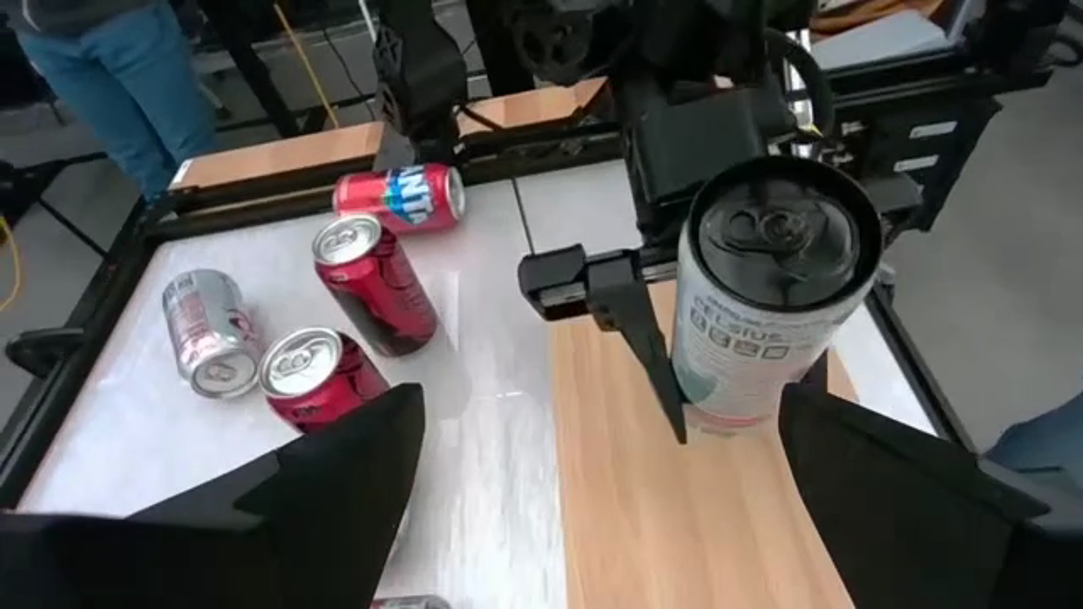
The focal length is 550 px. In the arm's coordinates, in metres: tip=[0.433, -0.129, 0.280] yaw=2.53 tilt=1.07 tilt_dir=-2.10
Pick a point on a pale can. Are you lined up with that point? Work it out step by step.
Pale can: pixel (770, 290)
Spot straight below the gripper: below the image
Gap right in the image ≈ 0.050 m
Gap up in the image ≈ 0.049 m
Image right, in the arm's axes = (cos(yaw), sin(yaw)) = (cos(2.53), sin(2.53)) = (-0.819, 0.574)
Image up, in the arm's axes = (-sin(yaw), cos(yaw)) = (-0.574, -0.819)
Move = gap right × image right + gap up × image up = 0.050 × (-0.819, 0.574) + 0.049 × (-0.574, -0.819) = (-0.069, -0.011) m
Target = tip + move = (0.433, -0.129) + (-0.069, -0.011) = (0.364, -0.140) m
Distance to move = √((-0.069)² + (-0.011)²) = 0.070 m
Lined up (within 0.02 m)? 0.070 ≥ 0.02, so no
